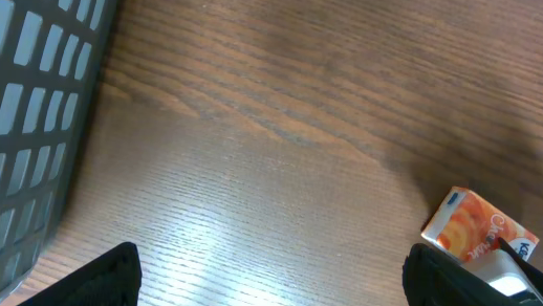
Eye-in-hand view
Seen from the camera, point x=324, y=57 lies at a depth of 29 cm.
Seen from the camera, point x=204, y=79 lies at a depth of 29 cm.
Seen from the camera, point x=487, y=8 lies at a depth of 29 cm.
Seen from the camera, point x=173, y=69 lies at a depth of 29 cm.
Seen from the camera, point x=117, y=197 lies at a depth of 29 cm.
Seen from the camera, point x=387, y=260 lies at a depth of 30 cm.
